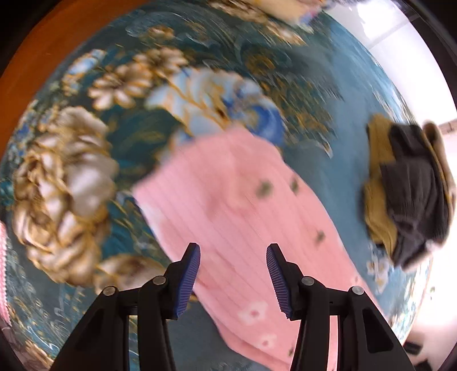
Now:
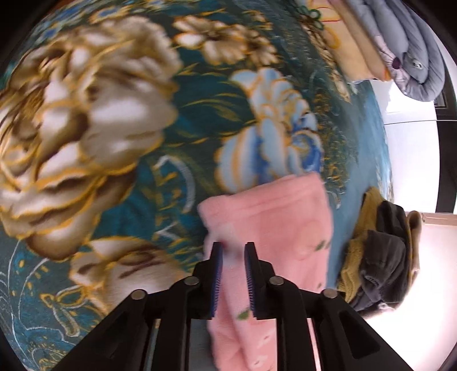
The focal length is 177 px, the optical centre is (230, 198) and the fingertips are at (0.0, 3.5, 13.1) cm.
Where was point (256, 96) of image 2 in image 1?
[175, 104]
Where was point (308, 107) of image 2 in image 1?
[241, 77]
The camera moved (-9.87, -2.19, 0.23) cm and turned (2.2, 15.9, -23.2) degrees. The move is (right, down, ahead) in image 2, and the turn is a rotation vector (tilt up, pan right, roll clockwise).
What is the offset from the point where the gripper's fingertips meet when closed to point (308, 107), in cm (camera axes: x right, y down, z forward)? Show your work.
In image 1: (241, 77)
Lens distortion: large, but it has little effect on this depth
With the camera's turn undone = (241, 77) rotated by (-2.2, -15.9, 23.2) degrees = (237, 92)
Parallax in x = 237 − 308 = -71 px
Pixels from centre = 237 − 230 = 7 px
Depth = (focal length × move right − pixels from centre × move ahead) / parallax = (177 × (-9.87) − 7 × 0.23) / (-71) = (-1746.99 − 1.61) / (-71) = -1748.6 / (-71) = 24.6 cm
Right of the camera ≈ 13.0 cm
Down from the camera ≈ -15.3 cm
From the fingertips = (right, down, depth) − fingertips = (13.0, -15.3, 24.6) − (0.0, 3.5, 13.1) = (13.0, -18.8, 11.5) cm
If I closed now, would that point be between the fingertips? no
